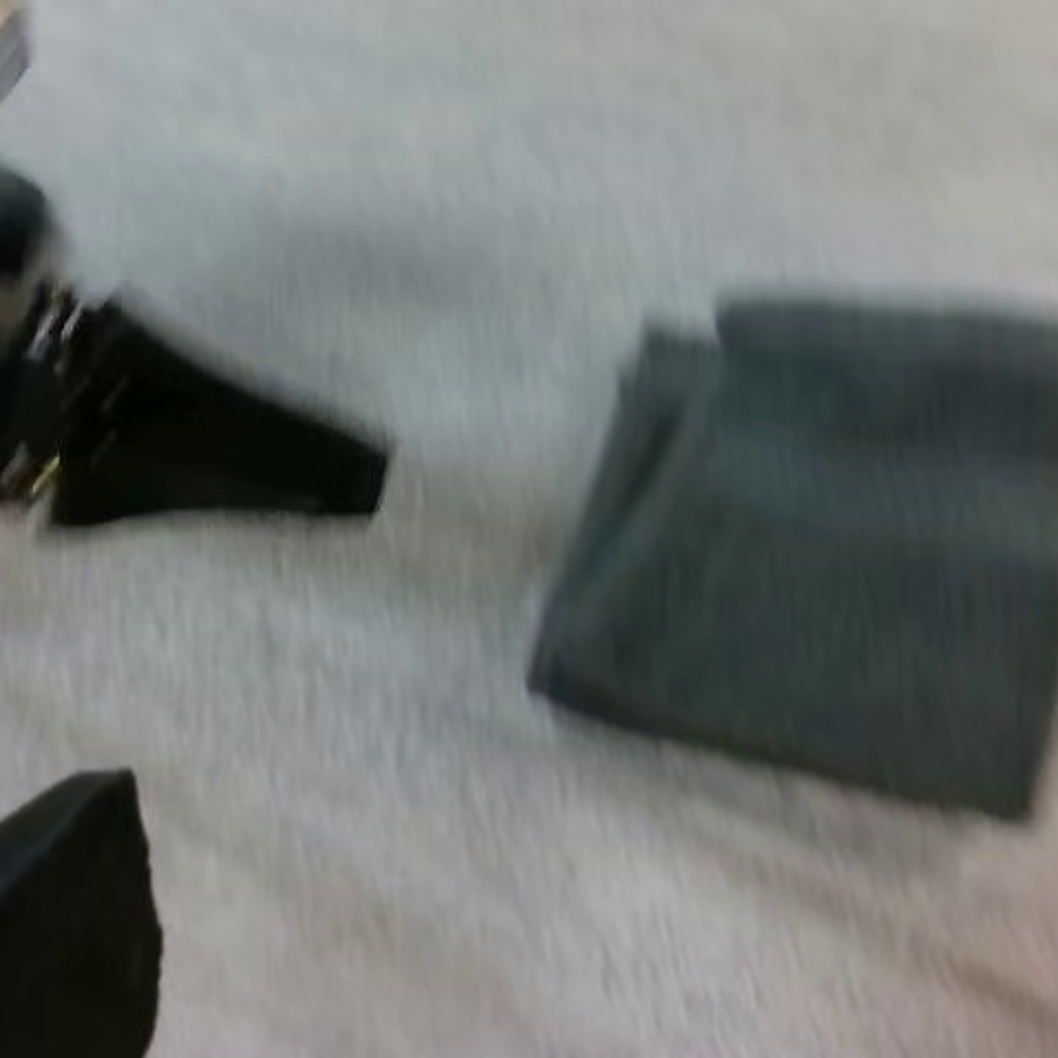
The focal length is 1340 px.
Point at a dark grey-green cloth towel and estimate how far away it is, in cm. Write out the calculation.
Pixel: (818, 570)
Edge pixels: (775, 759), (888, 307)
Size in pixels = √((888 − 775)² + (759 − 307)²) = 466 px
Real size ≈ 15.6 cm
Depth = focal length × real size ÷ size in pixels = 1340 × 15.6 ÷ 466 = 44.9 cm
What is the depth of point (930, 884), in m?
0.38
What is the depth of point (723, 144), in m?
0.49
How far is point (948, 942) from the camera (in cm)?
37.6
